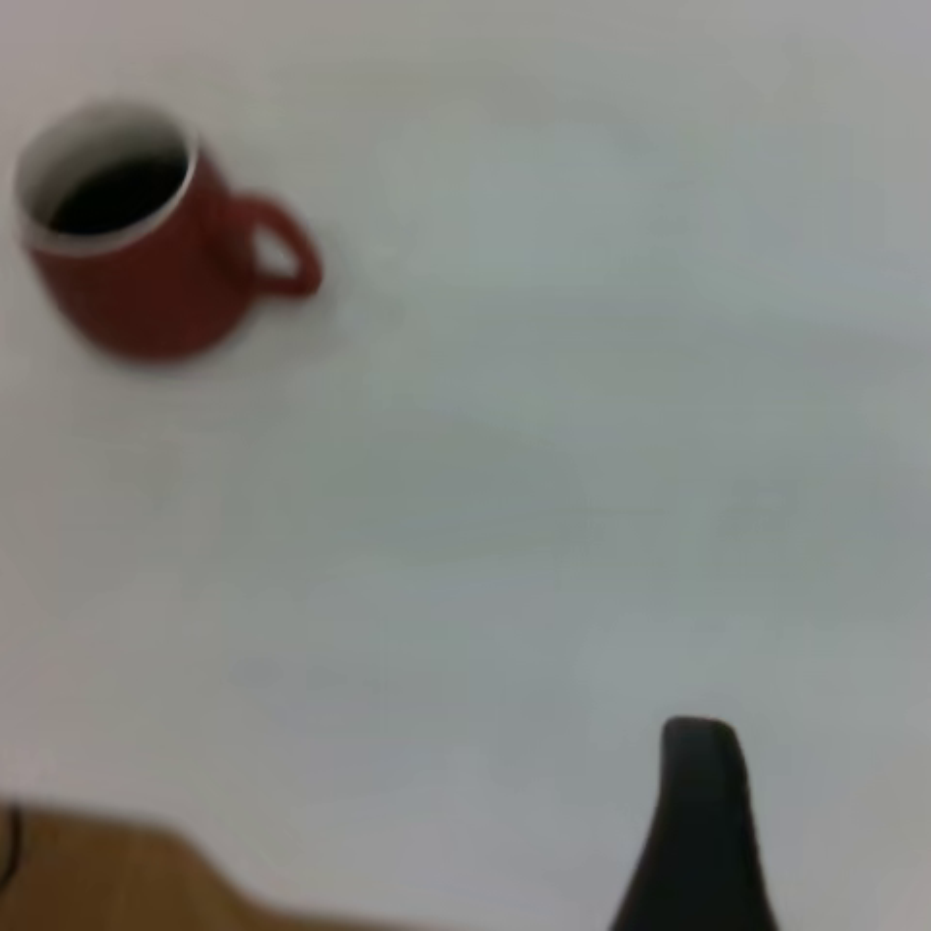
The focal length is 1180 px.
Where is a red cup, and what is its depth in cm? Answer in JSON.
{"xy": [156, 289], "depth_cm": 52.6}
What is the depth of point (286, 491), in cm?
54.6
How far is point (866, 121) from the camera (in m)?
0.644
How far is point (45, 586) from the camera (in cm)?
52.5
